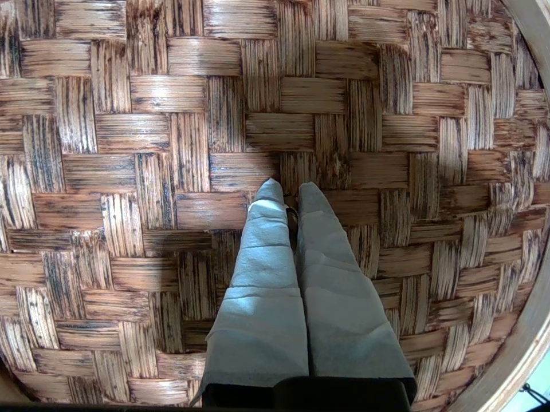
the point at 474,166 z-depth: 16.5 centimetres
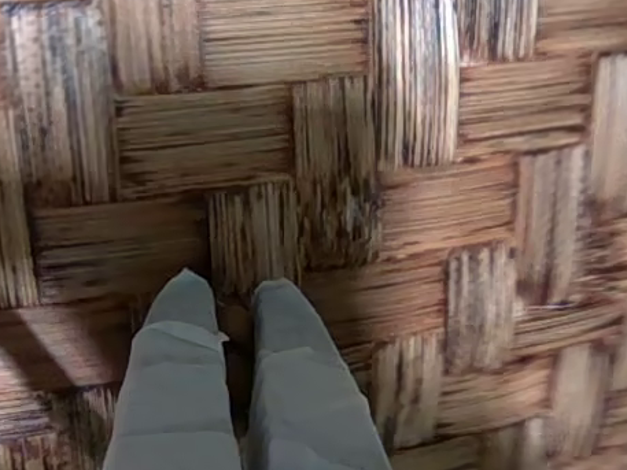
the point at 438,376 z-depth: 17.5 centimetres
